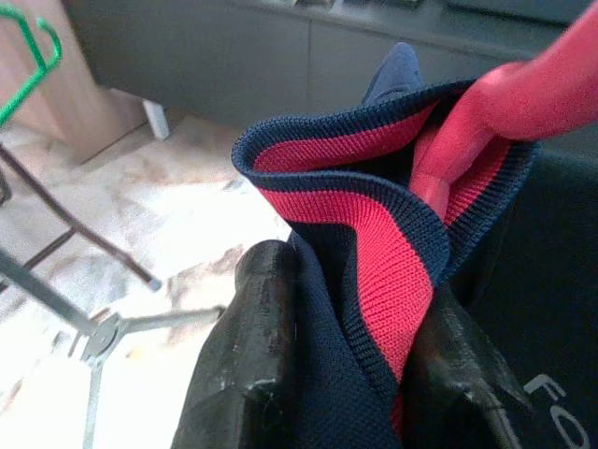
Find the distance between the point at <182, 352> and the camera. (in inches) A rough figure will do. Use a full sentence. From the viewpoint of this photo, the point at <182, 352> is 32in away.
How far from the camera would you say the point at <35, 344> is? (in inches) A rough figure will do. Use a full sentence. The camera sees the point at <35, 344> at a depth of 32in.
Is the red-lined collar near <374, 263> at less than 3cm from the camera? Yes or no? no
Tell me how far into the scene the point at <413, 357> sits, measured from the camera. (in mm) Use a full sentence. The point at <413, 357> is at a depth of 62mm.
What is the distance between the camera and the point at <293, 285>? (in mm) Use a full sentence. In camera coordinates, the point at <293, 285> has a depth of 74mm.
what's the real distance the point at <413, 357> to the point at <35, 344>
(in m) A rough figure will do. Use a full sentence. As the crow flies, the point at <413, 357> to the point at <35, 344> is 0.99m.
